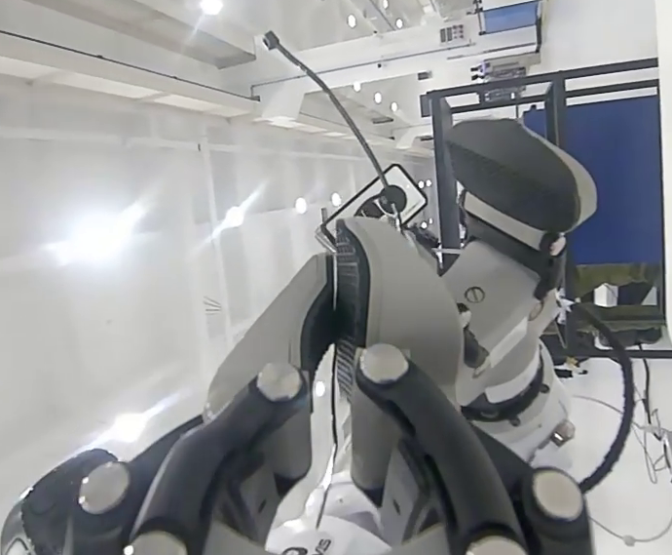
Prompt: quick check: the spot at pixel (146, 283) or the spot at pixel (332, 306) closer to cam?
A: the spot at pixel (146, 283) B: the spot at pixel (332, 306)
Response: B

Prompt: Estimate the distance between the camera and the spot at pixel (232, 222).
A: 4.77 m B: 2.29 m
Response: A

Prompt: Where along the depth axis is the spot at pixel (159, 390), counting from the camera?
A: 2.07 m B: 5.78 m C: 2.91 m D: 4.10 m
Response: D

